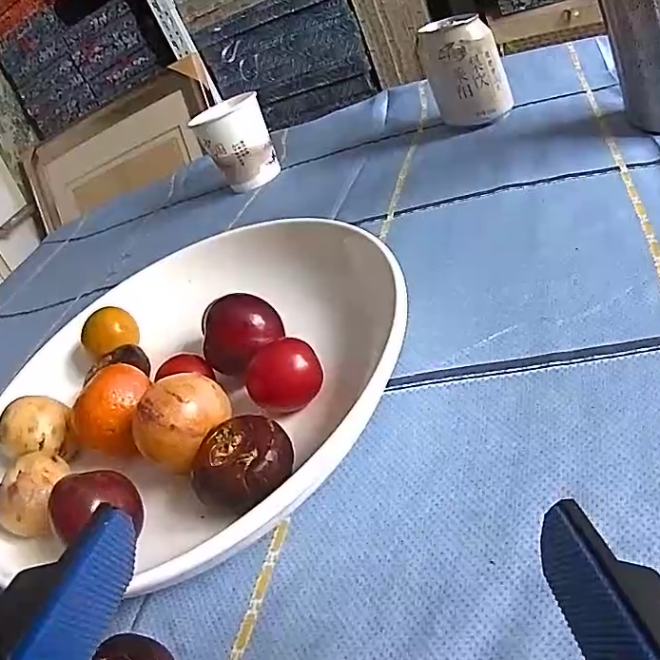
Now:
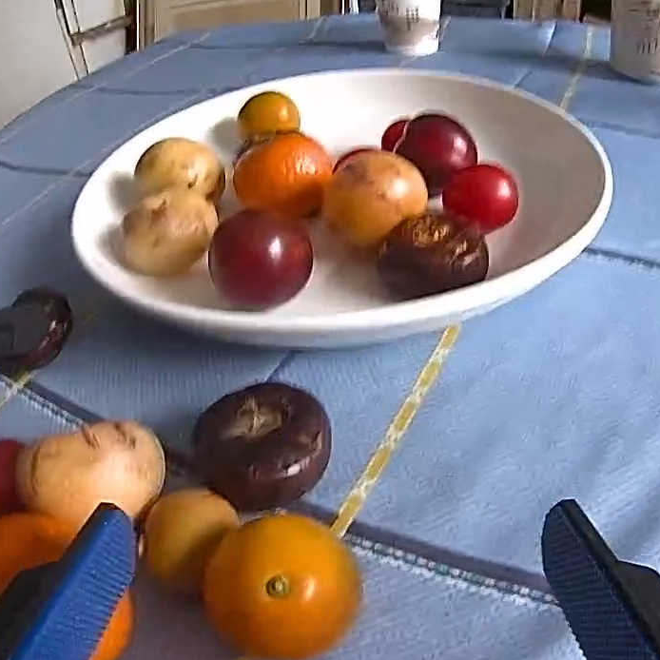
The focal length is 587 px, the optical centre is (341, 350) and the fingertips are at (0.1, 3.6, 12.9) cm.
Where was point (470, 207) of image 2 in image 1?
[272, 392]
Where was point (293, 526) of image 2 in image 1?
out of view
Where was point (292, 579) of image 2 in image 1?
out of view
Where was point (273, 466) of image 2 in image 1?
out of view
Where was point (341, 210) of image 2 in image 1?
[146, 449]
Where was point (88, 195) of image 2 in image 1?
out of view
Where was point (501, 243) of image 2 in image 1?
[314, 418]
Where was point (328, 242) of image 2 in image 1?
[155, 473]
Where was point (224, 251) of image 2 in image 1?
[59, 522]
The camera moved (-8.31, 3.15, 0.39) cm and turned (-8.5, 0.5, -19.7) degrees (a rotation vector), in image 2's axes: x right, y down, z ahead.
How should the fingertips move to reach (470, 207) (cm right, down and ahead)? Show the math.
Same point in image 1: (272, 392)
Lens distortion: small
With the camera's turn undone = (272, 392) rotated by (8.5, -0.5, 19.7) degrees = (271, 280)
Shift in x = 271 - 470 = -199 px
Pixels from centre = 271 - 341 = -70 px
Depth = (focal length * move right - pixels from centre * move ahead) / shift = (587 * (-8.31) - (-70) * 0.39) / (-199) = (-4877.97 - (-27.3)) / (-199) = -4850.67 / (-199) = 24.4 cm
Right of the camera: about 5.6 cm
Down from the camera: about -6.2 cm
Offset = (right, down, depth) - fingertips = (5.6, -6.2, 24.4) - (0.1, 3.6, 12.9) = (5.5, -9.8, 11.5) cm
Between the fingers? no
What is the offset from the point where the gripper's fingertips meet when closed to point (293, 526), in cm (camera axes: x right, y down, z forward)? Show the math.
Same point in image 1: out of view, so can't triangulate
Depth by eye: about 13.0 cm
Right of the camera = (x - centre x) * depth / focal length = (293 - 341) * 13.0 / 587 = -1.1 cm
Down from the camera = (y - centre y) * depth / focal length = (526 - 350) * 13.0 / 587 = 3.9 cm
Offset = (right, down, depth) - fingertips = (-1.1, 3.9, 13.0) - (0.1, 3.6, 12.9) = (-1.2, 0.3, 0.1) cm
Between the fingers? yes
